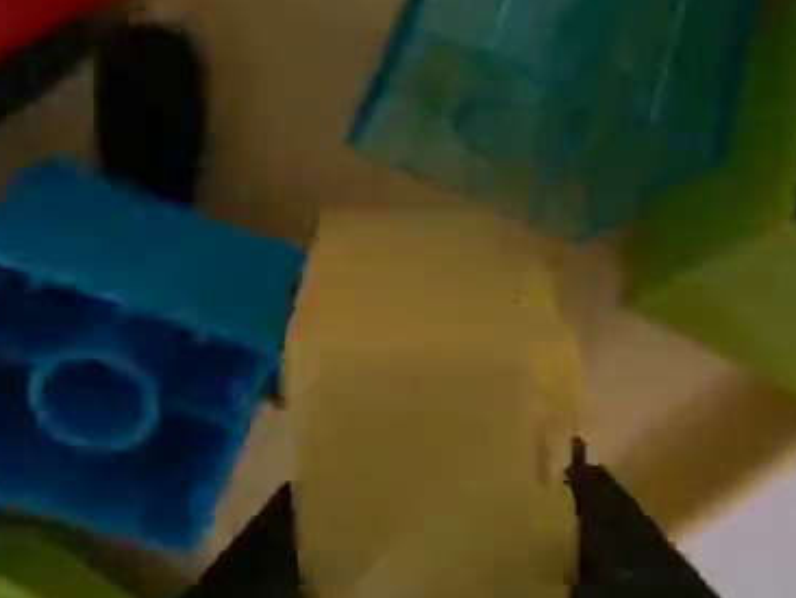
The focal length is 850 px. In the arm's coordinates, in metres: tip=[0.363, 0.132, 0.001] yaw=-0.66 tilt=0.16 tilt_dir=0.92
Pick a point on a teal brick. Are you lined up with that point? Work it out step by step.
Teal brick: at (564, 7)
Where the gripper would land: (447, 518)
Offset right in the picture ≈ 0.011 m
Offset up in the picture ≈ 0.056 m
Picture right, in the arm's axes = (cos(yaw), sin(yaw)) = (cos(-0.66), sin(-0.66)) = (0.790, -0.613)
Picture up, in the arm's axes = (-sin(yaw), cos(yaw)) = (0.613, 0.790)
Move = offset right × picture right + offset up × picture up = 0.011 × (0.790, -0.613) + 0.056 × (0.613, 0.790) = (0.043, 0.037) m
Target = tip + move = (0.363, 0.132) + (0.043, 0.037) = (0.406, 0.169) m
Distance to move = √(0.043² + 0.037²) = 0.057 m
Lined up (within 0.02 m)? 0.057 ≥ 0.02, so no
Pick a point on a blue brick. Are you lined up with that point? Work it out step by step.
Blue brick: at (98, 353)
Where the gripper would land: (447, 518)
Offset right in the picture ≈ -0.036 m
Offset up in the picture ≈ 0.022 m
Picture right, in the arm's axes = (cos(yaw), sin(yaw)) = (cos(-0.66), sin(-0.66)) = (0.790, -0.613)
Picture up, in the arm's axes = (-sin(yaw), cos(yaw)) = (0.613, 0.790)
Move = offset right × picture right + offset up × picture up = -0.036 × (0.790, -0.613) + 0.022 × (0.613, 0.790) = (-0.015, 0.039) m
Target = tip + move = (0.363, 0.132) + (-0.015, 0.039) = (0.348, 0.171) m
Distance to move = √((-0.015)² + 0.039²) = 0.042 m
Lined up (within 0.02 m)? 0.042 ≥ 0.02, so no
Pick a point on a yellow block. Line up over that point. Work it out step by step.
Yellow block: at (438, 409)
Where the gripper would land: (447, 518)
Offset right in the picture ≈ -0.001 m
Offset up in the picture ≈ 0.026 m
Picture right, in the arm's axes = (cos(yaw), sin(yaw)) = (cos(-0.66), sin(-0.66)) = (0.790, -0.613)
Picture up, in the arm's axes = (-sin(yaw), cos(yaw)) = (0.613, 0.790)
Move = offset right × picture right + offset up × picture up = -0.001 × (0.790, -0.613) + 0.026 × (0.613, 0.790) = (0.015, 0.021) m
Target = tip + move = (0.363, 0.132) + (0.015, 0.021) = (0.378, 0.153) m
Distance to move = √(0.015² + 0.021²) = 0.026 m
Lined up already (within 0.02 m)? 0.026 ≥ 0.02, so no
